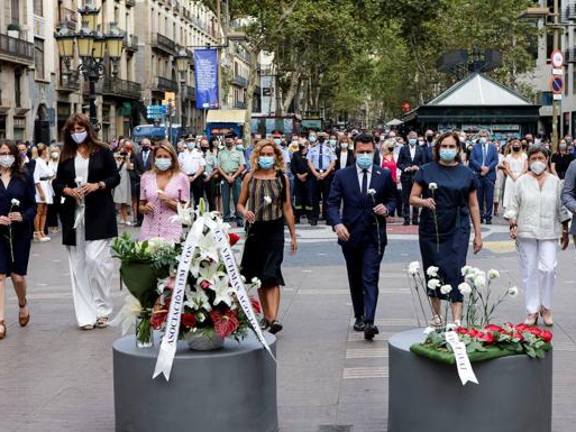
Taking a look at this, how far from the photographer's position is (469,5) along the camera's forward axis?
56223 mm

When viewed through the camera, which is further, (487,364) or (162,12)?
(162,12)

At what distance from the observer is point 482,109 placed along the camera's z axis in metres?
29.2

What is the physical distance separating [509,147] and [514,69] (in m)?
36.0

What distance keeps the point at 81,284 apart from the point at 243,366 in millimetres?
4736

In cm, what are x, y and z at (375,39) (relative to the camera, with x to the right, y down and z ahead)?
(470, -946, 5885)

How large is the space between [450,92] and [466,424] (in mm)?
24850

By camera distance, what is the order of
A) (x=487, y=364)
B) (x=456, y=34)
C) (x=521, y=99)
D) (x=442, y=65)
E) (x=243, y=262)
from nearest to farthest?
(x=487, y=364), (x=243, y=262), (x=521, y=99), (x=442, y=65), (x=456, y=34)

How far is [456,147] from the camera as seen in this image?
928cm

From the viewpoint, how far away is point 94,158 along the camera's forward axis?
1031 centimetres

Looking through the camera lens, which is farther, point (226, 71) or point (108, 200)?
point (226, 71)

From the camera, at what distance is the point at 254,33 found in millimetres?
49668

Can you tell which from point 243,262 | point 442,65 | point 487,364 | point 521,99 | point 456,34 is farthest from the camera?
point 456,34

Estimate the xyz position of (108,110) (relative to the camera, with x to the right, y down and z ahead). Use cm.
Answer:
(-1035, -608, 6348)

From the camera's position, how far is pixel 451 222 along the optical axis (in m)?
9.30

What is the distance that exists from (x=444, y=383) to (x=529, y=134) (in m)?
24.4

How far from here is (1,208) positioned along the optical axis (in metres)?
10.2

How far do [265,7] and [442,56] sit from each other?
11.0 m

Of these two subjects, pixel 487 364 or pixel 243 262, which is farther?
pixel 243 262

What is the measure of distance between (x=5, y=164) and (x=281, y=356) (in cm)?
338

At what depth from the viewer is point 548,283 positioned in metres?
9.98

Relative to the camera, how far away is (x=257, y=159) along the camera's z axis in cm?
991

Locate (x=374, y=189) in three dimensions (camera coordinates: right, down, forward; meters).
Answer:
(0.75, -0.23, 9.50)
